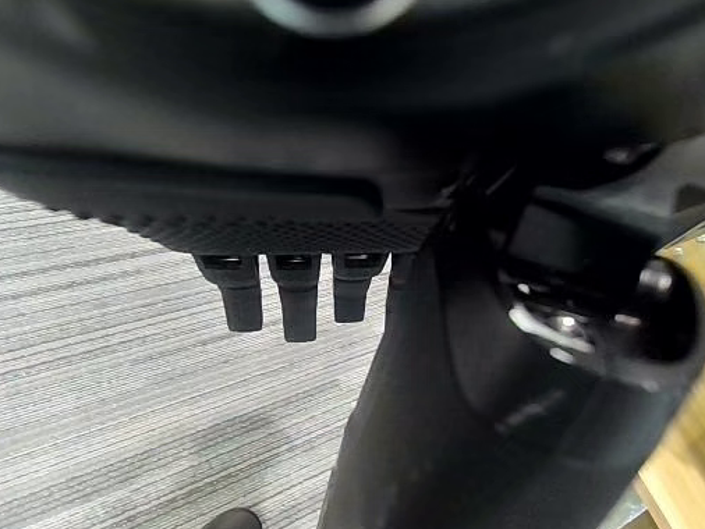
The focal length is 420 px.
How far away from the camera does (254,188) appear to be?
63mm

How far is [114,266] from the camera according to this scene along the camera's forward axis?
585 mm

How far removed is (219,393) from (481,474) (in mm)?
564

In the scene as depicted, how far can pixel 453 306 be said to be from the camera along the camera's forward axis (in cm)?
6.2

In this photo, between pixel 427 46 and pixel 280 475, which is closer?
pixel 427 46

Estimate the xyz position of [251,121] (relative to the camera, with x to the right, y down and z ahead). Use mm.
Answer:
(-13, -17, 54)

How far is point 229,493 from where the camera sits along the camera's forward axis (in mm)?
525

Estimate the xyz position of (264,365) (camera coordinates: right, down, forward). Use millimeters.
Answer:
(-127, 146, 599)

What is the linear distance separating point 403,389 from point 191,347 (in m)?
0.57

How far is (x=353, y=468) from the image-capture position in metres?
0.08

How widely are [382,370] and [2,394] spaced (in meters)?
0.61

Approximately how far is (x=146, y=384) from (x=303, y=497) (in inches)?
10.10

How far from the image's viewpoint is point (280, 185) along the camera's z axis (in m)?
0.06

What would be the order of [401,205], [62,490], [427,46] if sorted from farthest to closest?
[62,490] → [401,205] → [427,46]

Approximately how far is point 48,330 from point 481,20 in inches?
25.18

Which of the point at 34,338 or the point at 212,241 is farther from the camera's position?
the point at 34,338

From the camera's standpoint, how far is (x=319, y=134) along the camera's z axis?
0.06 meters

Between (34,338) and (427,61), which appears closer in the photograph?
(427,61)

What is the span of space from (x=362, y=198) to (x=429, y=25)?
25mm

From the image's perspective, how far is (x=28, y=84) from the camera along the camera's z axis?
0.05 m

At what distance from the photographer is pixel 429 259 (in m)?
0.07

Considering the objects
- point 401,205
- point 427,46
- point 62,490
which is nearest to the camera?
point 427,46

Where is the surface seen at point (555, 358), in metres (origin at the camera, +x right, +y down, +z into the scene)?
(0.024, 0.012, 0.052)
